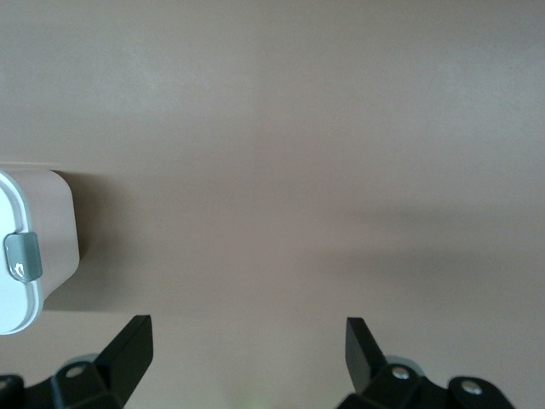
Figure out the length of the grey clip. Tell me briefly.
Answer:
Around 0.067 metres, longest side.
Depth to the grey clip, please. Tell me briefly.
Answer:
Maybe 0.417 metres.
